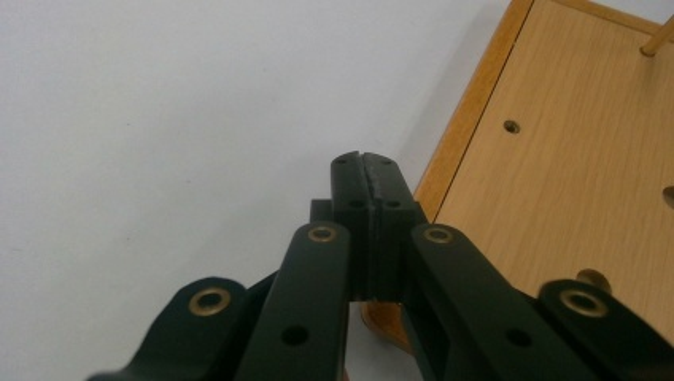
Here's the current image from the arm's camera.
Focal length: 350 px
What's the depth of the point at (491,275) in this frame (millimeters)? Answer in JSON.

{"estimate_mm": 64}

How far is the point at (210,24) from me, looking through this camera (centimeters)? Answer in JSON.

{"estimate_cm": 17}

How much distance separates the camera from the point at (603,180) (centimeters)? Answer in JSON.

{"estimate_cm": 13}

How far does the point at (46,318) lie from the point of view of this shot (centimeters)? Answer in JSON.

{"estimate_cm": 11}

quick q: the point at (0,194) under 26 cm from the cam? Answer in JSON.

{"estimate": true}

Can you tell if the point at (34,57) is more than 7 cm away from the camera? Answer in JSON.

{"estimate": true}

